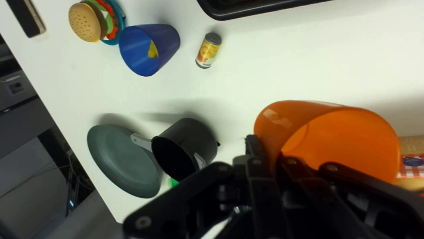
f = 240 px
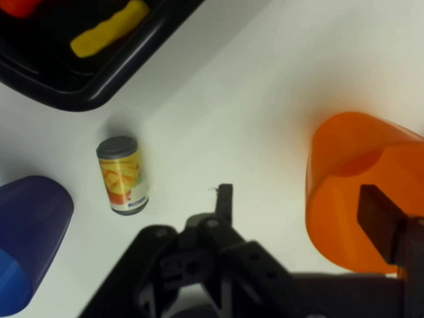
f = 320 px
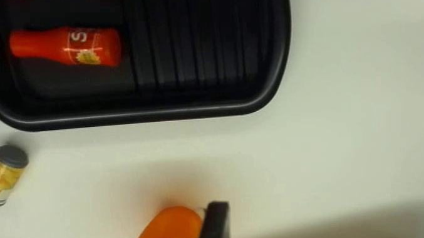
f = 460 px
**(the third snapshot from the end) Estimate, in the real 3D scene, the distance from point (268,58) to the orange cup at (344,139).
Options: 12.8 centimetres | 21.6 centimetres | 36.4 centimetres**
21.6 centimetres

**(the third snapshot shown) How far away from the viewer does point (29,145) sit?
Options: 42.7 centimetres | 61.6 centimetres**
42.7 centimetres

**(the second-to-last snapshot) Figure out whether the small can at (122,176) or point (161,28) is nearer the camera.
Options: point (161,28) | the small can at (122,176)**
point (161,28)

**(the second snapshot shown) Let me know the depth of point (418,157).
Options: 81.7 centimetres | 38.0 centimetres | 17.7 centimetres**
17.7 centimetres

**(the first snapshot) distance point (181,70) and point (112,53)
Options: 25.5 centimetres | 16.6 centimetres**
16.6 centimetres

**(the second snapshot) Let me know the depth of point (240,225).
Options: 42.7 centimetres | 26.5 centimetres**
26.5 centimetres

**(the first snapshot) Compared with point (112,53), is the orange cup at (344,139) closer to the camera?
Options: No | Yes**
Yes

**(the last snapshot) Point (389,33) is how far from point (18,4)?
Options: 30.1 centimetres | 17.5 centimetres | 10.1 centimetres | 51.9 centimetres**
30.1 centimetres

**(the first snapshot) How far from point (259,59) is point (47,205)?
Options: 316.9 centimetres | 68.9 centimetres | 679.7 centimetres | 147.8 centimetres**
316.9 centimetres

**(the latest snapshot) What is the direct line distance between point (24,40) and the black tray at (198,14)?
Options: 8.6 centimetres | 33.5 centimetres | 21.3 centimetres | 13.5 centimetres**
13.5 centimetres

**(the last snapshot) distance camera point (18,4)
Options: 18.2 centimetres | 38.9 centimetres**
38.9 centimetres

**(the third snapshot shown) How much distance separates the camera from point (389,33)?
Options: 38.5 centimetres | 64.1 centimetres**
38.5 centimetres

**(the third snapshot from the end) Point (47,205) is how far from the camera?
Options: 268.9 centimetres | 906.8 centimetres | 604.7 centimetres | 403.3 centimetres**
268.9 centimetres

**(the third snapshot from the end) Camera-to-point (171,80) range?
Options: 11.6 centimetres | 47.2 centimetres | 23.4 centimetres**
47.2 centimetres

